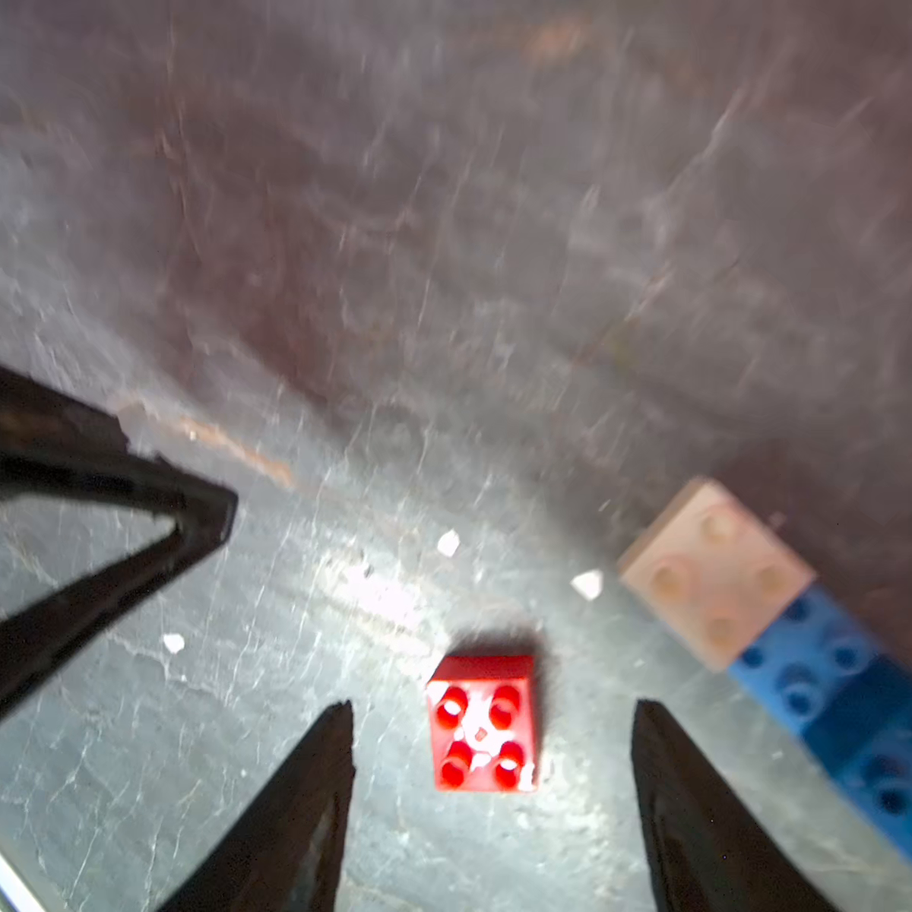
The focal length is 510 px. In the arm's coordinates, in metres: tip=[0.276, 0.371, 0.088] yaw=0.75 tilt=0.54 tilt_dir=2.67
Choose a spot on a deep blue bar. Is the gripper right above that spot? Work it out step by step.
Deep blue bar: at (886, 726)
Where the gripper would land: (535, 619)
Gap right in the picture ≈ 0.086 m
Gap up in the picture ≈ -0.009 m
Picture right, in the arm's axes = (cos(yaw), sin(yaw)) = (cos(0.75), sin(0.75)) = (0.732, 0.682)
Picture up, in the arm's axes = (-sin(yaw), cos(yaw)) = (-0.682, 0.732)
Move = gap right · picture right + gap up · picture up = 0.086 · (0.732, 0.682) + (-0.009) · (-0.682, 0.732) = (0.069, 0.052) m
Goal = tip + move = (0.276, 0.371) + (0.069, 0.052) = (0.345, 0.423) m
Length of the move = √(0.069² + 0.052²) = 0.086 m
Lined up (within 0.02 m)? 0.086 ≥ 0.02, so no
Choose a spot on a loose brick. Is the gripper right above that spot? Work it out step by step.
Loose brick: at (482, 721)
Where the gripper would land: (535, 619)
Gap right in the picture ≈ -0.013 m
Gap up in the picture ≈ -0.025 m
Picture right, in the arm's axes = (cos(yaw), sin(yaw)) = (cos(0.75), sin(0.75)) = (0.732, 0.682)
Picture up, in the arm's axes = (-sin(yaw), cos(yaw)) = (-0.682, 0.732)
Move = gap right · picture right + gap up · picture up = -0.013 · (0.732, 0.682) + (-0.025) · (-0.682, 0.732) = (0.008, -0.027) m
Goal = tip + move = (0.276, 0.371) + (0.008, -0.027) = (0.284, 0.344) m
Length of the move = √(0.008² + (-0.027)²) = 0.028 m
Lined up (within 0.02 m)? 0.028 ≥ 0.02, so no
